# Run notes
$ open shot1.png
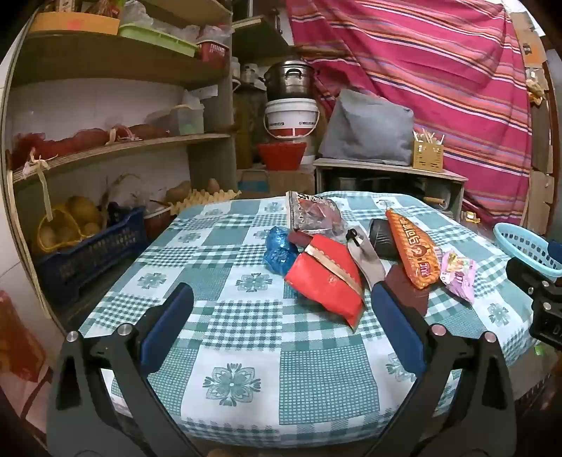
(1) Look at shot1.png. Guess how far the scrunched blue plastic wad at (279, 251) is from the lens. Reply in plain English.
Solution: From the look of it, the scrunched blue plastic wad at (279, 251) is 29.3 cm from the camera.
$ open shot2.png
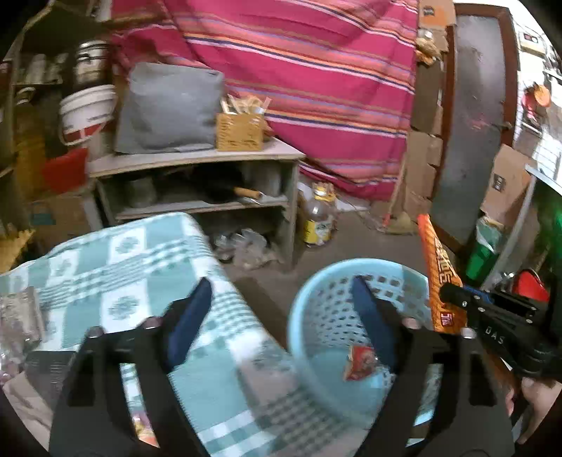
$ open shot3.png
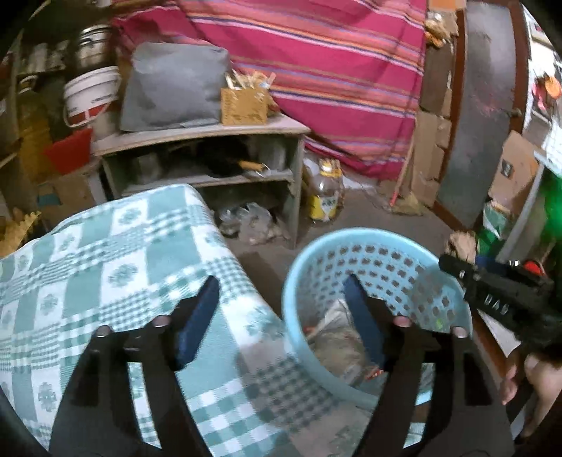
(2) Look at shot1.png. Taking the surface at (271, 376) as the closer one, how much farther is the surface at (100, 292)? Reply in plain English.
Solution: Relative to the surface at (271, 376), the surface at (100, 292) is further back by 18.1 cm.
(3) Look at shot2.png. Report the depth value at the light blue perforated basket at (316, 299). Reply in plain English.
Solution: The distance from the camera to the light blue perforated basket at (316, 299) is 28.0 cm.
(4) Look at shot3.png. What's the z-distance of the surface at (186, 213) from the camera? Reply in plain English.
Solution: In camera coordinates, the surface at (186, 213) has a depth of 34.9 cm.
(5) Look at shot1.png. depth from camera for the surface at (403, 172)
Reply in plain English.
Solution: The distance between the lens and the surface at (403, 172) is 82.0 cm.
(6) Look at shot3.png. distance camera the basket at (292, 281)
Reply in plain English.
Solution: The camera is separated from the basket at (292, 281) by 22.1 cm.
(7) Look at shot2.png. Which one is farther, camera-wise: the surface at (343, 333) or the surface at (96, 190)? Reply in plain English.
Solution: Between the surface at (343, 333) and the surface at (96, 190), the more distant from the lens is the surface at (96, 190).
